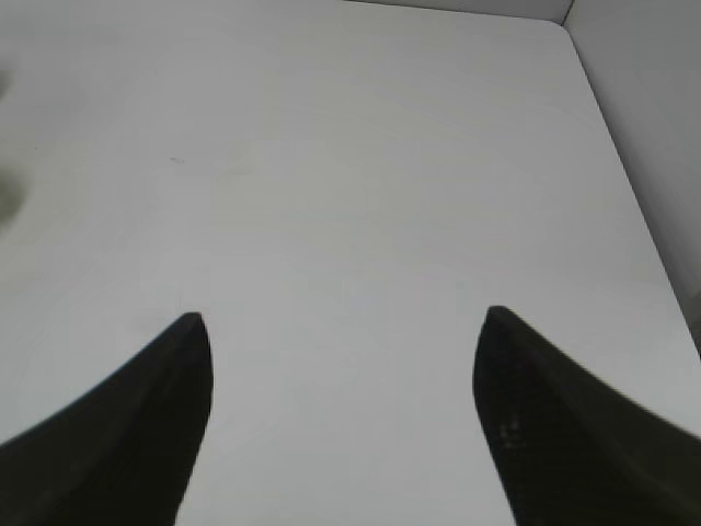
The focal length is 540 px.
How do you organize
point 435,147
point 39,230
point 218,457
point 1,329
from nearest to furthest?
point 218,457 < point 1,329 < point 39,230 < point 435,147

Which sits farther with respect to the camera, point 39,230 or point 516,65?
point 516,65

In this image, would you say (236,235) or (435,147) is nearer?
(236,235)

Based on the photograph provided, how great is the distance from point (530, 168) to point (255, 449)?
0.32 meters

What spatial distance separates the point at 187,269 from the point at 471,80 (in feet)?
1.08

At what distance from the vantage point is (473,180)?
0.46 metres

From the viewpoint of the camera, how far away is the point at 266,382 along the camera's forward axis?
0.34 meters

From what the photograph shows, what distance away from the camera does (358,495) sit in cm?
30.8

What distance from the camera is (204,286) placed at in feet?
1.24

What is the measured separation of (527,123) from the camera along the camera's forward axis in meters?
0.50

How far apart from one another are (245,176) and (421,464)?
255mm

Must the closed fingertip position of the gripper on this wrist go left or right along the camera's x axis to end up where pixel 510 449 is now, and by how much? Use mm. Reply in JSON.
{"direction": "right", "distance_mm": 32}

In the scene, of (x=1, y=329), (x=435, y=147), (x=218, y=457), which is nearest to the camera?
(x=218, y=457)

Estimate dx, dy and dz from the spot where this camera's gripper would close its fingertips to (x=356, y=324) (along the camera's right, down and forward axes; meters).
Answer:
(0.004, 0.031, 0.249)

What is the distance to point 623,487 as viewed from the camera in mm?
66

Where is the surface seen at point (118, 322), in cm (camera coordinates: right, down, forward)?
(-15.5, 5.3, 35.9)

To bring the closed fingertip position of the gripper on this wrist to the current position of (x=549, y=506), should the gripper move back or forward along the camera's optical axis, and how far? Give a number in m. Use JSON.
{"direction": "back", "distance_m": 0.033}

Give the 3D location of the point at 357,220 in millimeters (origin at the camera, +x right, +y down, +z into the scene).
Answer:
(4, -18, 422)

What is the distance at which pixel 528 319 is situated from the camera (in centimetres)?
38.2

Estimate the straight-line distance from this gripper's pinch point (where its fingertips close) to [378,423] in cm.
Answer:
22.8

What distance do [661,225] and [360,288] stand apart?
26.2 centimetres

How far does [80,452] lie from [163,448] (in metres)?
0.02

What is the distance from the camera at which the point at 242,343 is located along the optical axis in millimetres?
356

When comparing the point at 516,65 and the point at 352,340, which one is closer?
the point at 352,340

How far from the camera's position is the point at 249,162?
0.45 metres

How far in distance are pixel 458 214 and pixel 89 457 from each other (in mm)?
387

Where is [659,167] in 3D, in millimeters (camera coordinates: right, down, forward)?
(257, -64, 454)
